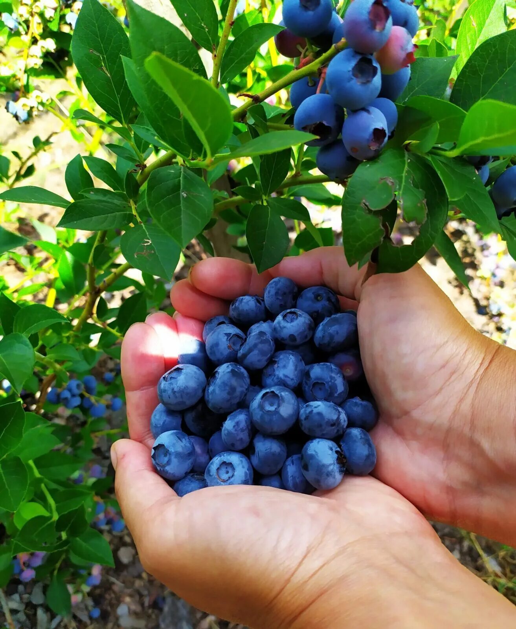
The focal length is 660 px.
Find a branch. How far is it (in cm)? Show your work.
Position in the image: (290, 79)
Endpoints: (232, 114), (346, 43)
Span in pixels = √((346 - 232)² + (114 - 43)²) = 134 px
Physical span ≈ 4.0 cm
Depth = focal length · physical span / span in pixels = 660 · 4.0 / 134 = 19.7 cm
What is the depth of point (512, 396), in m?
0.256
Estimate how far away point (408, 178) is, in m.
0.189
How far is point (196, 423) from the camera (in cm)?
28.1
